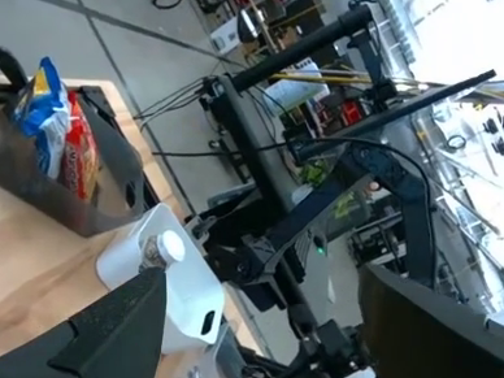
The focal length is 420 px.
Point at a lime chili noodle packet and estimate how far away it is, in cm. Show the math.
Location: (43, 108)
Edge pixels: (15, 110), (69, 122)
Size in the image = sqrt((69 - 15)**2 + (122 - 110)**2) = 55 px
Real size ~ 6.2 cm
Depth = focal length * real size / size in the image = 420 * 6.2 / 55 = 47.3 cm
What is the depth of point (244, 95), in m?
1.213
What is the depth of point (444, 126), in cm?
472.7
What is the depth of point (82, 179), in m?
0.517
